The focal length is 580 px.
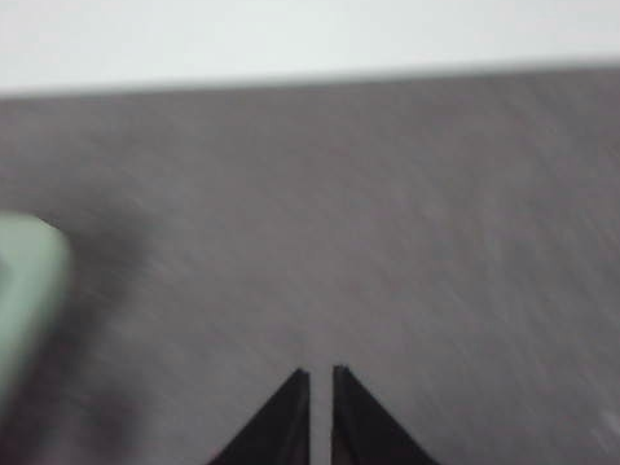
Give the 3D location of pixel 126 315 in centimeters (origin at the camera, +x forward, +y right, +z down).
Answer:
(36.7, -11.5, 5.2)

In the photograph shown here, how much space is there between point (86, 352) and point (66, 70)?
472 mm

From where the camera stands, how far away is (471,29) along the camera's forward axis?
2.198 feet

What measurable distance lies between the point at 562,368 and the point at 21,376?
11.76 inches

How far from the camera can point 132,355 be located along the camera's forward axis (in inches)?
13.33

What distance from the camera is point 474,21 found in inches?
26.20

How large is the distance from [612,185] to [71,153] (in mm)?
475

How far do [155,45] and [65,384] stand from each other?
0.47 m

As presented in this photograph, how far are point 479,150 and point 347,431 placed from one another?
0.47 m

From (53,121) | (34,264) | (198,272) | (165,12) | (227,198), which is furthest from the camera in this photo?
(165,12)

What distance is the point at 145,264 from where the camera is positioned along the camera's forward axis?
0.41 m

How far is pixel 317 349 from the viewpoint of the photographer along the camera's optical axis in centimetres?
33.6

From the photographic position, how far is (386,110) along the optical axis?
1.997 ft

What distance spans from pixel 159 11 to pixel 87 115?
5.79 inches

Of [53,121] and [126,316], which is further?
[53,121]

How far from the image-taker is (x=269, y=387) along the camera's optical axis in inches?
12.35

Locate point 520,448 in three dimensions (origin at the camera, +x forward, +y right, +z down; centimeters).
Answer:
(27.5, 10.1, 10.3)

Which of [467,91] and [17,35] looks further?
[17,35]

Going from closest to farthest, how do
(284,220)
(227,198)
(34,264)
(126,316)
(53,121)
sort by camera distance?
(34,264), (126,316), (284,220), (227,198), (53,121)

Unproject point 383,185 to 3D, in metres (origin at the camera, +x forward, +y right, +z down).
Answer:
(0.481, 0.061, -0.039)

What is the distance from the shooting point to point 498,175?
1.594 ft

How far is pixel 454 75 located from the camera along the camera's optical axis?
26.73 inches

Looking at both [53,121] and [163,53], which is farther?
[163,53]
